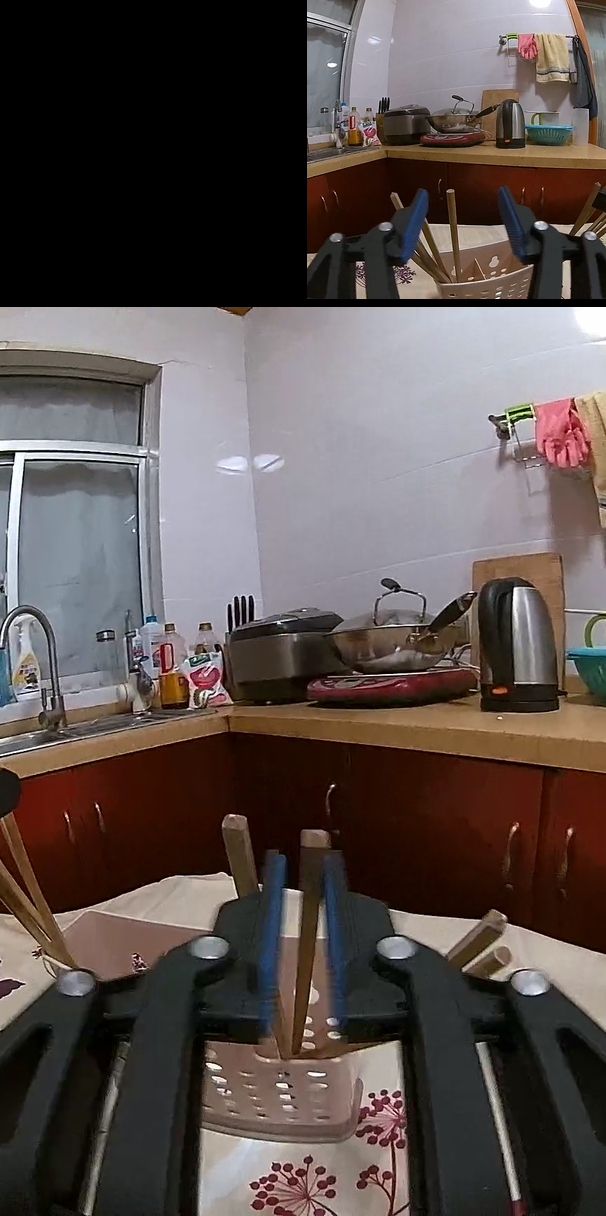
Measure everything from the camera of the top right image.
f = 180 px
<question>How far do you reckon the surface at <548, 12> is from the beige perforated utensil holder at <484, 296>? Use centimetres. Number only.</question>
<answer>158.1</answer>
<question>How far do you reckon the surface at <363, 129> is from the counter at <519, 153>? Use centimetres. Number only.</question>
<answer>96.4</answer>
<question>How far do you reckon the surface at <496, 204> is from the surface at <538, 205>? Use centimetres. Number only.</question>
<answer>17.0</answer>
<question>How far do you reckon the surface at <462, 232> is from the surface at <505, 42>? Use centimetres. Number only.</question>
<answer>121.0</answer>
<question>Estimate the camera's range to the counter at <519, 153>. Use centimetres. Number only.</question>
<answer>67.2</answer>
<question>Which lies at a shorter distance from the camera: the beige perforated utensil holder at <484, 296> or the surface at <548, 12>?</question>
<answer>beige perforated utensil holder at <484, 296></answer>
